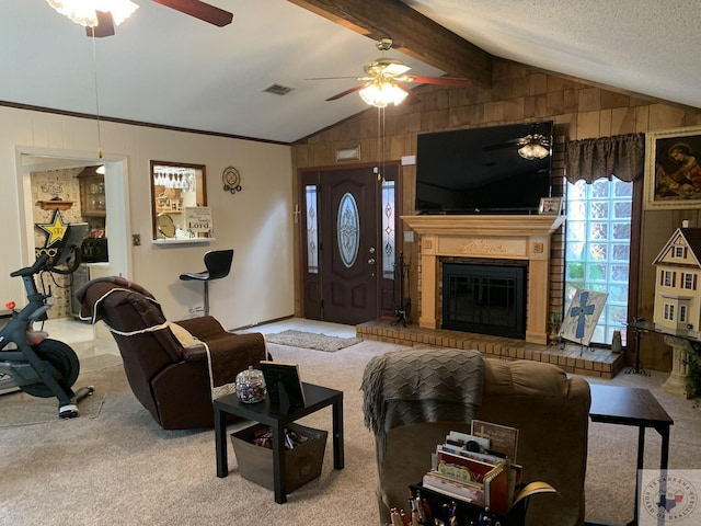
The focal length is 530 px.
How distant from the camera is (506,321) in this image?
538 cm

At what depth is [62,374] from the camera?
155 inches

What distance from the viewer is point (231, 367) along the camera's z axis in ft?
11.6

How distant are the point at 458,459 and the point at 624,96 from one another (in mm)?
4262

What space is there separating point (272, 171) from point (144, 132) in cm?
183

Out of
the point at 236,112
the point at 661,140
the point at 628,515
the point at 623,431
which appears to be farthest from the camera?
the point at 236,112

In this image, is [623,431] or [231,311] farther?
[231,311]

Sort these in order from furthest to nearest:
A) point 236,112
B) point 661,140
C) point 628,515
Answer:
point 236,112, point 661,140, point 628,515

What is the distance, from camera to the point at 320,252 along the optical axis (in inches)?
278

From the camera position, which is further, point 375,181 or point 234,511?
point 375,181

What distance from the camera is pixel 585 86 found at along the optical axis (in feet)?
16.2

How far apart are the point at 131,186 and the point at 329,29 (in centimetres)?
260

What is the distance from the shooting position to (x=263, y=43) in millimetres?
4328

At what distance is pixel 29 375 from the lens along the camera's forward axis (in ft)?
12.5

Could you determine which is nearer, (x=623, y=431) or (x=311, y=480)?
(x=311, y=480)

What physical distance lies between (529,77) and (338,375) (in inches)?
137

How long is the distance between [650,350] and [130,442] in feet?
14.3

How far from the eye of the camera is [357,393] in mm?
4191

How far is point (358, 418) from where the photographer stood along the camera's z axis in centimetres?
370

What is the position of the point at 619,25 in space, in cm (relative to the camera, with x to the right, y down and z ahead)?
(126, -111, 246)

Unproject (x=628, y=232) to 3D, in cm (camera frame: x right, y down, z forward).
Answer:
(256, -28, 486)

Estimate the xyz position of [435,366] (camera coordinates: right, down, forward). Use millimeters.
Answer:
(320, 390, 1983)

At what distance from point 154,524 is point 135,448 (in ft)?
3.02
